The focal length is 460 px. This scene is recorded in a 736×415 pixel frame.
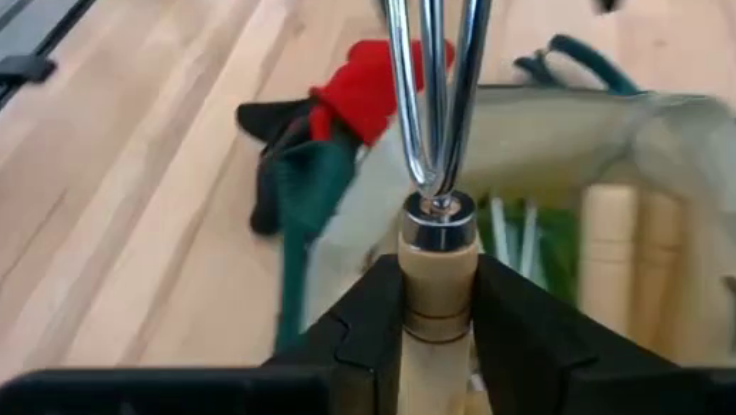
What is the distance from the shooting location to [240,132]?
36.0 centimetres

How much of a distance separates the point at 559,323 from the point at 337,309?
35 mm

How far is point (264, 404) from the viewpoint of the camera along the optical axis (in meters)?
0.04

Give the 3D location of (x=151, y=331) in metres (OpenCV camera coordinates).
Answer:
(-0.130, 0.074, 0.284)

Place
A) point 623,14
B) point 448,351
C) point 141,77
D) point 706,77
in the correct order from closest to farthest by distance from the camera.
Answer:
point 448,351 → point 706,77 → point 623,14 → point 141,77

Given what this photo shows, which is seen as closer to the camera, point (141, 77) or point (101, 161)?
point (101, 161)

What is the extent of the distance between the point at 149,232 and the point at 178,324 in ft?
0.24

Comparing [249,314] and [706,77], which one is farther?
[706,77]

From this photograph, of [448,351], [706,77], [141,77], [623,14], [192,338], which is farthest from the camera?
[141,77]

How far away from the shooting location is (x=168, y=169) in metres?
0.35

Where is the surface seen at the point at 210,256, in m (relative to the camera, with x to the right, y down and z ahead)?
(-0.102, 0.032, 0.306)

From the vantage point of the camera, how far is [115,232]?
0.33 meters

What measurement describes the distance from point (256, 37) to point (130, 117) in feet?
0.42

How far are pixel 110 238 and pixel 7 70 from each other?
0.23 metres

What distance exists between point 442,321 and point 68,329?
285mm

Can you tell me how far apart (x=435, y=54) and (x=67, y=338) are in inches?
11.94

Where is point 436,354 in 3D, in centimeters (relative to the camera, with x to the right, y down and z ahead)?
(1.5, 3.1, 9.8)

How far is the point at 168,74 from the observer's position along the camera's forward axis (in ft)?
1.34

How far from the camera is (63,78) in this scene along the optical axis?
424 mm

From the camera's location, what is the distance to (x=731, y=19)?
356mm

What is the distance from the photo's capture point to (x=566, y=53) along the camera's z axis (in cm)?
33.8

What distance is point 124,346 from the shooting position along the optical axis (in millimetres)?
282

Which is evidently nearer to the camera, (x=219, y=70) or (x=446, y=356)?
(x=446, y=356)
